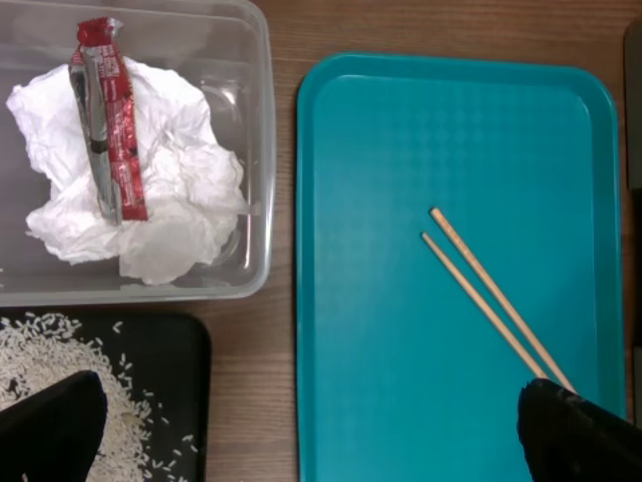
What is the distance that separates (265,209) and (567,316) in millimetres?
300

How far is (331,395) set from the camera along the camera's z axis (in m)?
0.370

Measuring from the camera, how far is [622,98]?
433mm

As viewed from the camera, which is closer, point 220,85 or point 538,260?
point 220,85

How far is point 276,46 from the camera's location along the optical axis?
14.79 inches

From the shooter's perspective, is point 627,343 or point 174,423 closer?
point 174,423

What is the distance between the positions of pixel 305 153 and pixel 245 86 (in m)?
0.075

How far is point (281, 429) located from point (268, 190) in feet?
0.656

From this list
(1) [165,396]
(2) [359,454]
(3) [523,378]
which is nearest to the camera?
(1) [165,396]

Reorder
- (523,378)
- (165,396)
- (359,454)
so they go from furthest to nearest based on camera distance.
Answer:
(523,378), (359,454), (165,396)

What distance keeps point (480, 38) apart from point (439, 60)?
0.058 metres

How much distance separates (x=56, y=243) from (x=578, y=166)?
461mm

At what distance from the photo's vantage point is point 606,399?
0.410m

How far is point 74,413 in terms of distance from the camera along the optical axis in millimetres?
82

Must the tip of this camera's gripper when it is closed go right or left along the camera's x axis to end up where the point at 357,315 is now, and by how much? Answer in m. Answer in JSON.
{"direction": "right", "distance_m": 0.034}

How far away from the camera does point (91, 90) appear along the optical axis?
0.838ft

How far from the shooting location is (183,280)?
0.342 metres

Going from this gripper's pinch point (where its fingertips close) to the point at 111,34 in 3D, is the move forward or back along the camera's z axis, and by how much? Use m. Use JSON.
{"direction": "forward", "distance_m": 0.159}

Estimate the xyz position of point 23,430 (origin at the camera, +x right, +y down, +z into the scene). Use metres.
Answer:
(-0.048, 0.030, 0.068)

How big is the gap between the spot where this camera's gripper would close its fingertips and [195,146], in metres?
0.266

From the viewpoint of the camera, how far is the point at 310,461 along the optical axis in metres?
0.362

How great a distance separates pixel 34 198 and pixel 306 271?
224mm

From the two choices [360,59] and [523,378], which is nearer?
[360,59]

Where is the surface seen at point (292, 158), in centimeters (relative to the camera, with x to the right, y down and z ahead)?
(-2.5, -7.1, 37.4)

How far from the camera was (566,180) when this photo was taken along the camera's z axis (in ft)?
1.372

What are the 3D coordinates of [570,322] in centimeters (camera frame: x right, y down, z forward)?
(23.6, 7.7, 41.2)

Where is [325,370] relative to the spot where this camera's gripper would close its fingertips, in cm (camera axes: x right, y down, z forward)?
(0.6, 7.6, 27.6)
